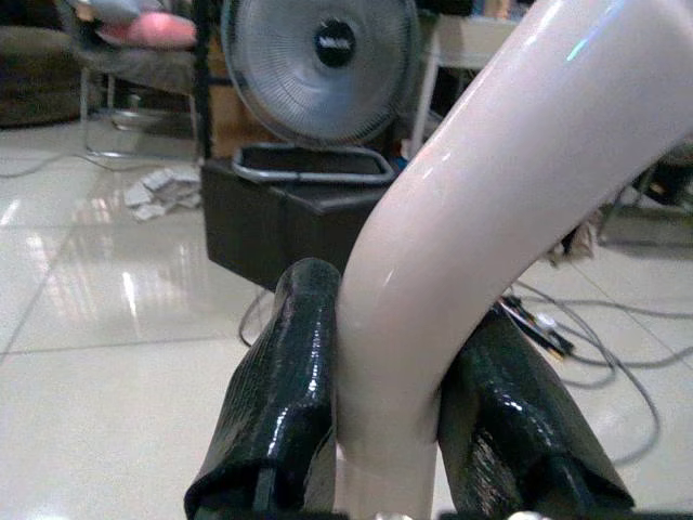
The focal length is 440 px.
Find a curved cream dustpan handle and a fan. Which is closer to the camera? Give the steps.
Curved cream dustpan handle: pixel (439, 228), depth ≈ 6.0 cm
Fan: pixel (321, 69), depth ≈ 92.8 cm
Comparison: 6.0 < 92.8
Answer: curved cream dustpan handle
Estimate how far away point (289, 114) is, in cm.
94.9
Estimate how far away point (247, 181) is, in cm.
100.2
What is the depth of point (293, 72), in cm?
91.5
